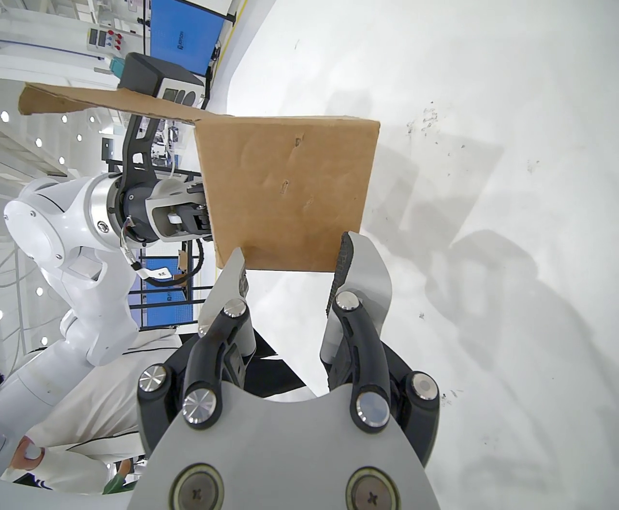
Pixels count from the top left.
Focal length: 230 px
- What's the depth of the spot at [172, 35] in this frame? Reply in plain English.
- Looks like 106.3 inches.
- Give the pixel coordinates of a flat carton. Not visible? Then just say "skip".
- [286, 187]
- What depth would a depth sensor at the camera report for the spot at [309, 214]? Reply in plain English.
- Around 4.6 inches.
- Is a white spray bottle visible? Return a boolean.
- False
